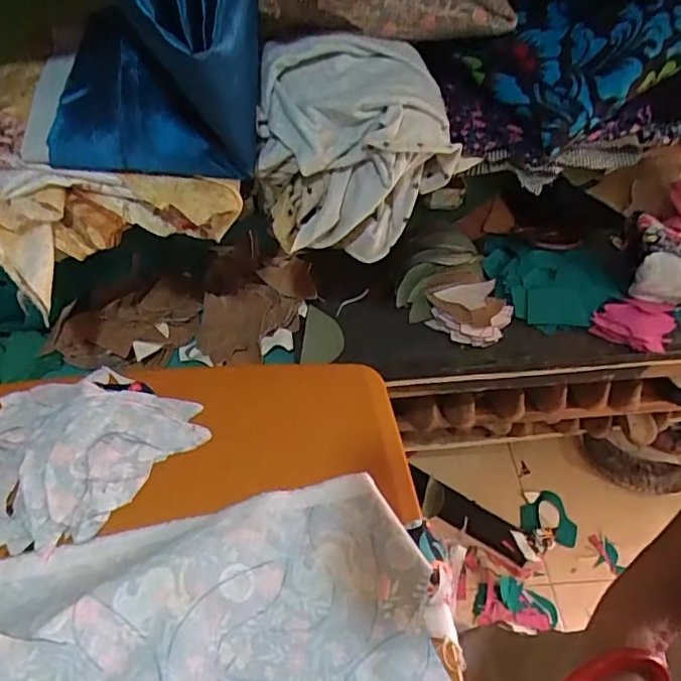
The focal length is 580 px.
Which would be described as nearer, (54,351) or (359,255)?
(359,255)

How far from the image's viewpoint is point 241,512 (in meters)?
0.480

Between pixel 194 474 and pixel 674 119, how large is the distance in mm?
621

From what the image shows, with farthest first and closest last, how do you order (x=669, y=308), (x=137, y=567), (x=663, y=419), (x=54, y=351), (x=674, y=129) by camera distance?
(x=663, y=419), (x=669, y=308), (x=54, y=351), (x=674, y=129), (x=137, y=567)

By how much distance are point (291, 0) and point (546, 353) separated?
0.501 m

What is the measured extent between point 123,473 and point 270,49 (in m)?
0.410

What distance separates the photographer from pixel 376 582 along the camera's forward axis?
0.451 m

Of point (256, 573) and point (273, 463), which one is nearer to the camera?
point (256, 573)

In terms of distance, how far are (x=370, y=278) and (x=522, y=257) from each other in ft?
0.704

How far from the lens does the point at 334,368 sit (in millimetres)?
607

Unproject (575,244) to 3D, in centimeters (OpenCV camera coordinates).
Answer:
(34.0, -13.9, 83.3)

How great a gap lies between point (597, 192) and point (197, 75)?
75.6 cm

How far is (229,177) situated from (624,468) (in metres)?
1.106

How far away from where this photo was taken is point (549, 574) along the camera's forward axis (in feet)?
3.751

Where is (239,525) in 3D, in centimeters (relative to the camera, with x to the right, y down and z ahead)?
(-8.3, 15.1, 47.0)

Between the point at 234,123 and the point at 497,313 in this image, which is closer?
the point at 234,123

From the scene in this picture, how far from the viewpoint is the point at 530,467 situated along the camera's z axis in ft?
4.237

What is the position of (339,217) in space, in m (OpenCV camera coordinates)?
(0.000, -0.121, 0.566)

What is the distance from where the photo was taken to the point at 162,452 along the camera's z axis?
1.748 ft

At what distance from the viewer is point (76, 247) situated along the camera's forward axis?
1.792 feet

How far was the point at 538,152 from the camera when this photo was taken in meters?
0.555

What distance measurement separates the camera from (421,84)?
531 mm

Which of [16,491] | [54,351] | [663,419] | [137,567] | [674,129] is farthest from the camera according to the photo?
[663,419]
